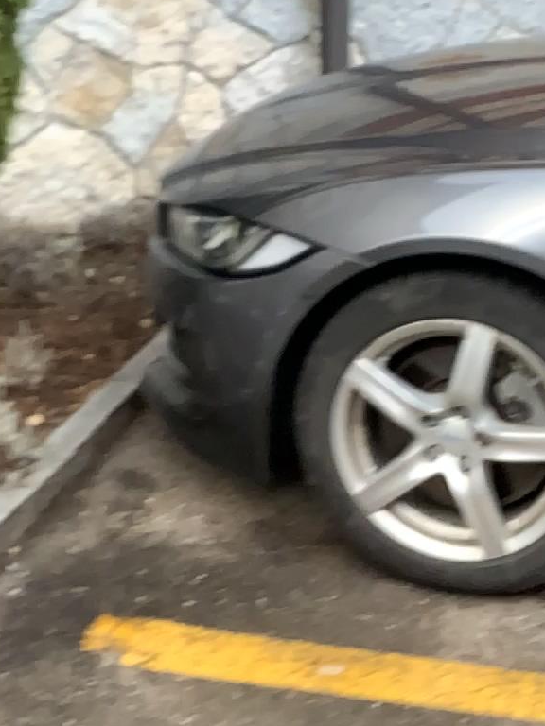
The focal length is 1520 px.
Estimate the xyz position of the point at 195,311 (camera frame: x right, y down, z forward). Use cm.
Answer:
(-15, -10, 302)

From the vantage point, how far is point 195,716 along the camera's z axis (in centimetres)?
258

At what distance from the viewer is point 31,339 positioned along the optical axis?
3.75 meters

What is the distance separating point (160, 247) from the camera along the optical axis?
3.07 metres

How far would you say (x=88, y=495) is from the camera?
10.9ft

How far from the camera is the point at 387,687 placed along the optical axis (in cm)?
265

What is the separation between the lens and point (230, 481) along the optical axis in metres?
3.36

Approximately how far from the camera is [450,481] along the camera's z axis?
288cm

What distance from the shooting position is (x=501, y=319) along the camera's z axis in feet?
9.04

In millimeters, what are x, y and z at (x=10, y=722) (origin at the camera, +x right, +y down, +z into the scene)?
(-418, 570, 2555)

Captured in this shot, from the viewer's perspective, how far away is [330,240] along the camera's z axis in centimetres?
280
